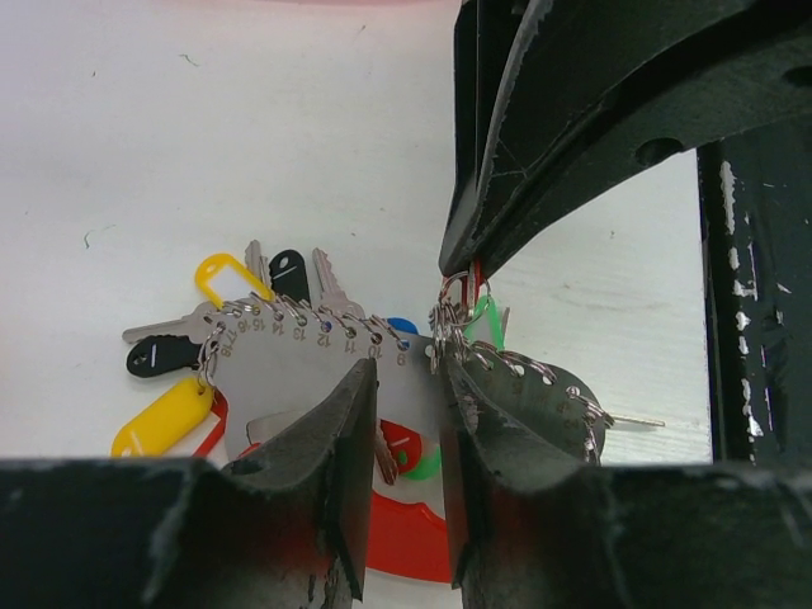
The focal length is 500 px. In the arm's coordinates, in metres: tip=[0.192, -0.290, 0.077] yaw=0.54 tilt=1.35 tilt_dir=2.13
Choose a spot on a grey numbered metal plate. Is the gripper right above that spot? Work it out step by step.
Grey numbered metal plate: pixel (277, 367)
Going straight down, the gripper lands at: (409, 385)
Gap right in the picture ≈ -0.049 m
Gap up in the picture ≈ 0.010 m
Picture right, in the arm's axes = (cos(yaw), sin(yaw)) = (cos(0.54), sin(0.54)) = (0.858, 0.514)
Picture up, in the arm's axes = (-sin(yaw), cos(yaw)) = (-0.514, 0.858)
Move = gap right × picture right + gap up × picture up = -0.049 × (0.858, 0.514) + 0.010 × (-0.514, 0.858) = (-0.047, -0.017) m
Goal = tip + move = (0.192, -0.290) + (-0.047, -0.017) = (0.145, -0.307) m
Length of the move = √((-0.047)² + (-0.017)²) = 0.050 m
Lined up (within 0.02 m)? 0.050 ≥ 0.02, so no
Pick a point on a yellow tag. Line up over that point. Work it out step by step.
Yellow tag: pixel (182, 409)
Going straight down, the gripper lands at: (409, 385)
Gap right in the picture ≈ -0.096 m
Gap up in the picture ≈ 0.003 m
Picture right, in the arm's axes = (cos(yaw), sin(yaw)) = (cos(0.54), sin(0.54)) = (0.858, 0.514)
Picture up, in the arm's axes = (-sin(yaw), cos(yaw)) = (-0.514, 0.858)
Move = gap right × picture right + gap up × picture up = -0.096 × (0.858, 0.514) + 0.003 × (-0.514, 0.858) = (-0.084, -0.047) m
Goal = tip + move = (0.192, -0.290) + (-0.084, -0.047) = (0.108, -0.337) m
Length of the move = √((-0.084)² + (-0.047)²) = 0.096 m
Lined up before the move (within 0.02 m)? 0.096 ≥ 0.02, so no
